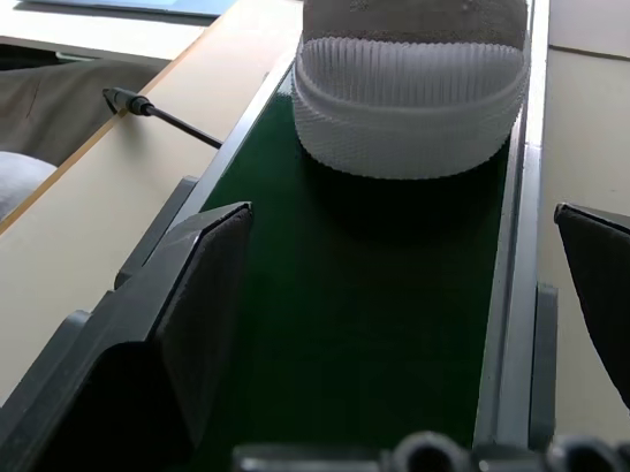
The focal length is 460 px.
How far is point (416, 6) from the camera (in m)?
0.111
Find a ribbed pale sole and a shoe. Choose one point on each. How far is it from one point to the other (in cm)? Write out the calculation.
Ribbed pale sole: pixel (387, 109), depth ≈ 11.3 cm
Shoe: pixel (410, 63), depth ≈ 10.8 cm
Offset in the image plane ≈ 1.1 cm
Depth offset = 11.3 − 10.8 = 0.5 cm
Distance = √(offset in the image plane² + depth offset²) = √(1.1² + 0.5²) = 1.2 cm
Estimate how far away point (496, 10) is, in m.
0.117
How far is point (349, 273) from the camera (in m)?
0.121
